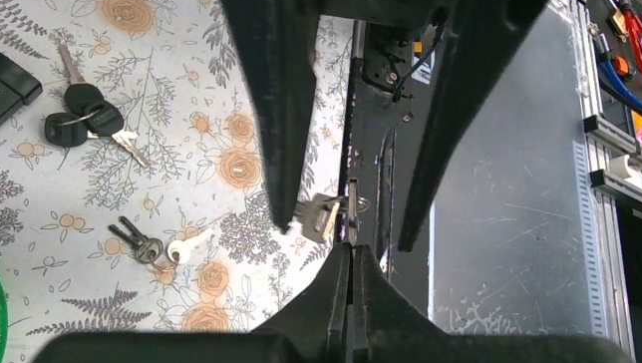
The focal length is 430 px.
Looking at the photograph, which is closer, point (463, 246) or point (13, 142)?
point (13, 142)

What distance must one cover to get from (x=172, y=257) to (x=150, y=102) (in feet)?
0.456

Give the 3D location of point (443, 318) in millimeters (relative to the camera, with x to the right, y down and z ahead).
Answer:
(142, 159, 482)

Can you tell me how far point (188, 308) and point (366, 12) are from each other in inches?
11.64

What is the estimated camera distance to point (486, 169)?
59.4 centimetres

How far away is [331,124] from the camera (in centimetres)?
48.5

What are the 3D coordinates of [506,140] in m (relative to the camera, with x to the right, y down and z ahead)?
(0.286, -0.064, 0.637)

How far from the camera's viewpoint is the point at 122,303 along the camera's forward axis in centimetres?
33.9

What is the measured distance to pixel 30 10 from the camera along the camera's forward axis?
0.369 meters

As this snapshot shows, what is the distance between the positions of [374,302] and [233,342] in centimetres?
6.1

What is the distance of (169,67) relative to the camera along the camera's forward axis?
1.351 feet

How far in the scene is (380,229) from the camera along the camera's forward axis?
47.4 centimetres

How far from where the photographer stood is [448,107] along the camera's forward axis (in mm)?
107

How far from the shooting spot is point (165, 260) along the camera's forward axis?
0.363m

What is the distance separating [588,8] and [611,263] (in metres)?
0.605

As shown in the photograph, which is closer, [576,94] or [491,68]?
[491,68]

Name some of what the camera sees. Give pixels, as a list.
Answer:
- key (318, 216)
